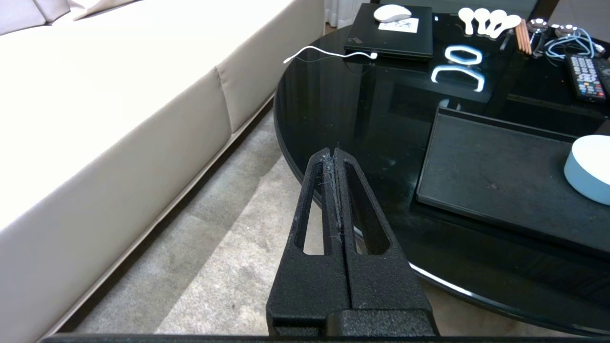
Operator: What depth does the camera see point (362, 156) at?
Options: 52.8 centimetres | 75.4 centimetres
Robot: 52.8 centimetres
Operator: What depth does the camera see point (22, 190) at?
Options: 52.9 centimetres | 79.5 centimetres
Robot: 52.9 centimetres
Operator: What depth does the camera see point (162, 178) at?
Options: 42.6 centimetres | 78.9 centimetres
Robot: 78.9 centimetres
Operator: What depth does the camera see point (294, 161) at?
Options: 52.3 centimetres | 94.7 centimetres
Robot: 52.3 centimetres
